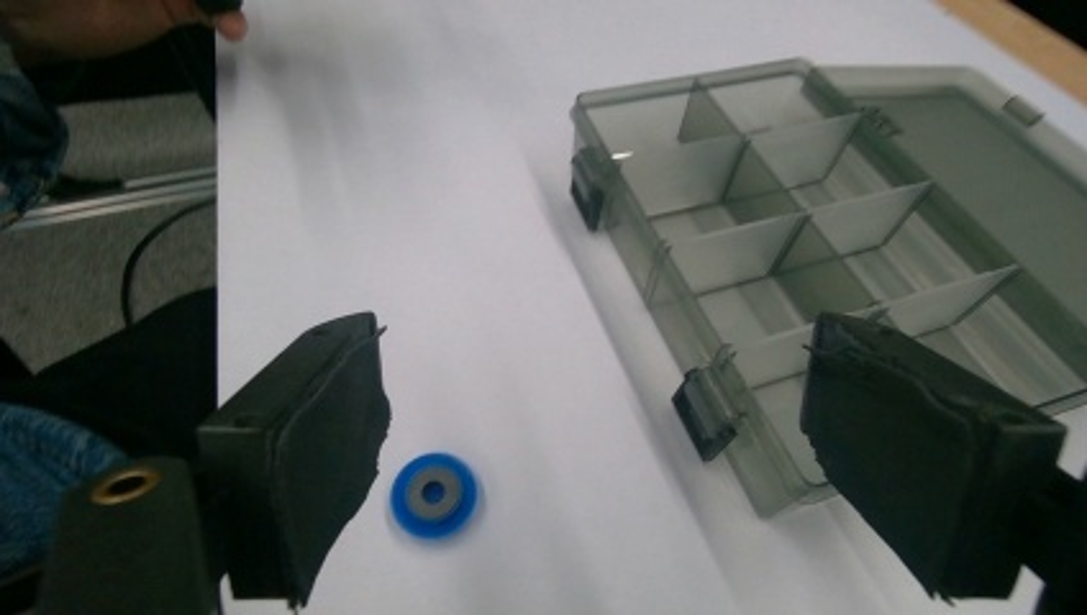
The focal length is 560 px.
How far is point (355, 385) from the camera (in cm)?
8.4
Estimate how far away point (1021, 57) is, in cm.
38.9
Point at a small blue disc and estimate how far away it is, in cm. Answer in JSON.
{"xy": [431, 500], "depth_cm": 19.0}
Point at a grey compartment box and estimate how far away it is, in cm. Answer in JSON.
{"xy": [798, 226], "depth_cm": 22.7}
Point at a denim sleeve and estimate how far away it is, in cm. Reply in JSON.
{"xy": [55, 454], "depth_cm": 25.5}
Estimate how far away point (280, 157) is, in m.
0.292
